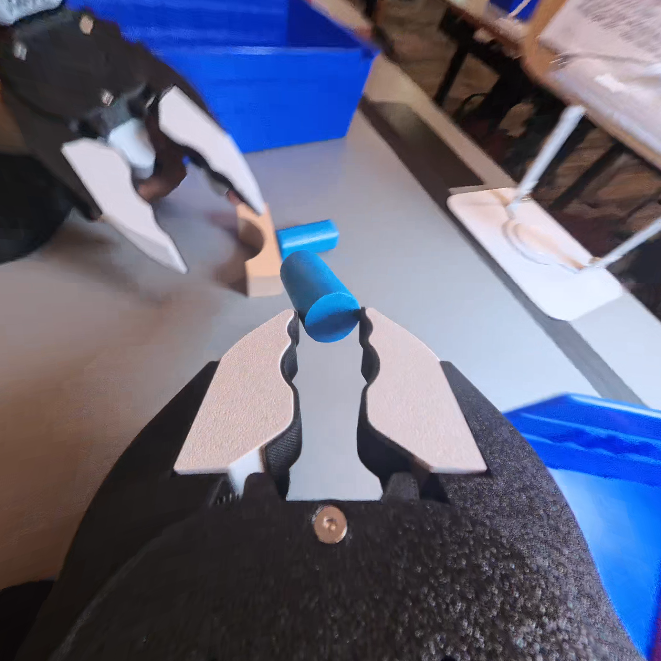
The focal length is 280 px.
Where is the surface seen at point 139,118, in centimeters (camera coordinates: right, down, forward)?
(-13.2, -14.7, 19.2)

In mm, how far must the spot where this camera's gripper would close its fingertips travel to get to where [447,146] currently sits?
515

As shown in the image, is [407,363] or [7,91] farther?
[7,91]

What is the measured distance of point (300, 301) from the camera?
136 millimetres

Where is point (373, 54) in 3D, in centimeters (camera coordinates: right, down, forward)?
(5.3, -34.0, 34.1)

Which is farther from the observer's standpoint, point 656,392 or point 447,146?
point 447,146

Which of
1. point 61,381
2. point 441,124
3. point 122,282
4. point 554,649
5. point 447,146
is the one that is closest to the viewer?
point 554,649

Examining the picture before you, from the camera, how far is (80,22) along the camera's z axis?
0.165 m

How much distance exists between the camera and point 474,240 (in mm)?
367

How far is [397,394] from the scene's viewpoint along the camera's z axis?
8.1cm

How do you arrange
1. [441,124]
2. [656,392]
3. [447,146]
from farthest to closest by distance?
[441,124], [447,146], [656,392]

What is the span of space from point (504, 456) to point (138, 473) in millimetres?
83

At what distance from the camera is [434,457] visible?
65mm

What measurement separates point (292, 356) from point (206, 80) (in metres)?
0.317

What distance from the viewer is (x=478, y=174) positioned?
0.463 meters

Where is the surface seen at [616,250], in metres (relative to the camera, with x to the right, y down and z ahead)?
(0.333, -0.093, 0.323)

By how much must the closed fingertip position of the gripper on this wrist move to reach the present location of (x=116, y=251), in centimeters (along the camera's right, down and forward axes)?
(-19.0, -6.2, 10.2)

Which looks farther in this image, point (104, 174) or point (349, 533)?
point (104, 174)

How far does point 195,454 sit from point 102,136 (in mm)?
223

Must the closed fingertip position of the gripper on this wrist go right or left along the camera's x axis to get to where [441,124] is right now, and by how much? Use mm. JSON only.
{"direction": "right", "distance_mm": 213}

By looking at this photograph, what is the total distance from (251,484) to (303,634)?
0.085 ft

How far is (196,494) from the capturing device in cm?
5.8

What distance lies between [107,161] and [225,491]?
0.214 metres

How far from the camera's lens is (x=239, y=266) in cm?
26.7

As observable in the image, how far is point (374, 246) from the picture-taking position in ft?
1.054

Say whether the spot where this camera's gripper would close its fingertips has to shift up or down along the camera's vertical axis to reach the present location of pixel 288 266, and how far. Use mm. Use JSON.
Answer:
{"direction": "up", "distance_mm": 28}

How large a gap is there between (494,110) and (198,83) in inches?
87.44
